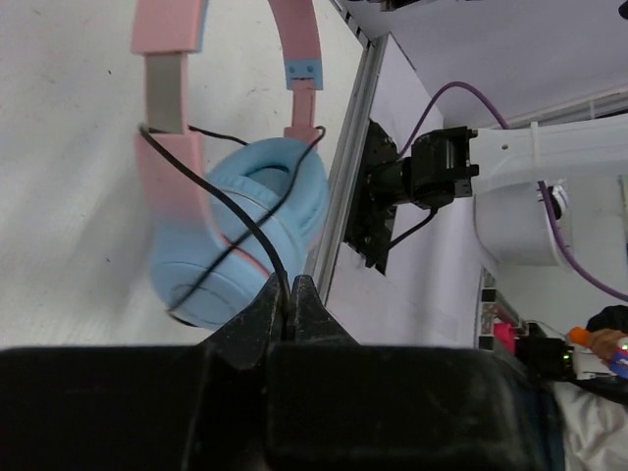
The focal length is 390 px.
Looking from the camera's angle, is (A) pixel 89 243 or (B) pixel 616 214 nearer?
(A) pixel 89 243

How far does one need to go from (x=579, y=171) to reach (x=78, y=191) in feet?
1.556

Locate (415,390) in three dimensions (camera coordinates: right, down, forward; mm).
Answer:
(9, 13, 33)

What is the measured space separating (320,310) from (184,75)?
101 millimetres

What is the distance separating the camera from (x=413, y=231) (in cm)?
62.5

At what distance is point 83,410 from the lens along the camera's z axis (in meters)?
0.032

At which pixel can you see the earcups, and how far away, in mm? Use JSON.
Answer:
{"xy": [294, 211], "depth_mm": 222}

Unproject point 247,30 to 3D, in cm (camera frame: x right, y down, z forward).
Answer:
(-6.4, -22.6, 41.5)

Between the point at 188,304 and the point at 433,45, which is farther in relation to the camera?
the point at 433,45

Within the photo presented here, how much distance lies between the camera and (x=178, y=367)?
0.034 metres

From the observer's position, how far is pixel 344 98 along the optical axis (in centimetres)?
54.1

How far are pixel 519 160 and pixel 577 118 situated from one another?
386mm

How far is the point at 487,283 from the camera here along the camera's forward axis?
889mm

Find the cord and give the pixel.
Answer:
(229, 201)

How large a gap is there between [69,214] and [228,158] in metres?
0.121

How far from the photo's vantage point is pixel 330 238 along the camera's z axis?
0.493 meters

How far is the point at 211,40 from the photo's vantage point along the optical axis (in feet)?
1.237

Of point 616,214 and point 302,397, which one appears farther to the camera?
point 616,214

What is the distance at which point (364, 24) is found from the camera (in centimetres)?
63.2
